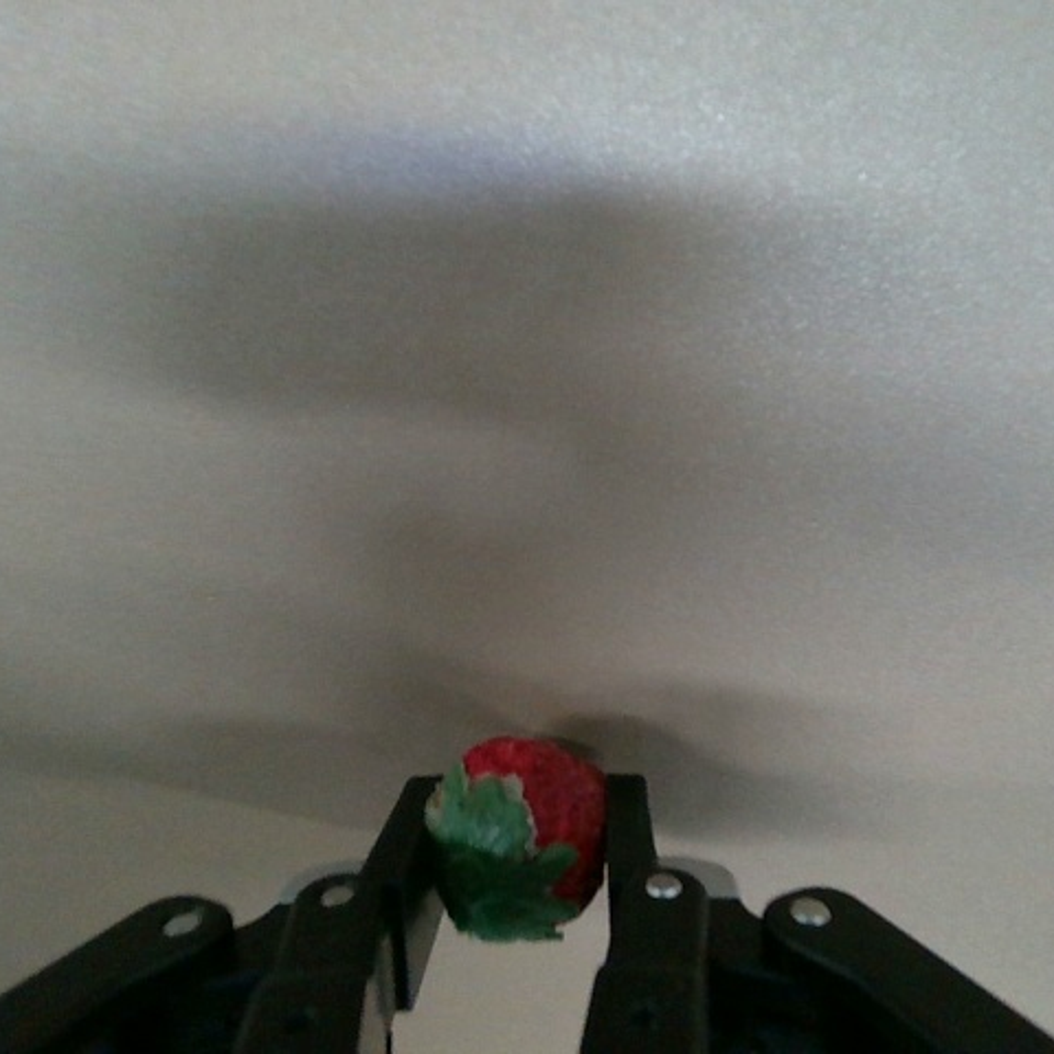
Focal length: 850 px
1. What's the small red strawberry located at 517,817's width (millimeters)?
About 27 millimeters.
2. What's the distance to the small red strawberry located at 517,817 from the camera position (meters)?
About 0.135 meters.
